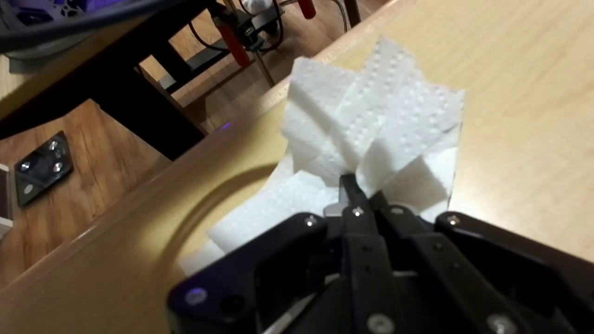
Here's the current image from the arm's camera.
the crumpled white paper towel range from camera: 17 centimetres.
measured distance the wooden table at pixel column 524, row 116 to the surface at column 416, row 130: 6 centimetres.
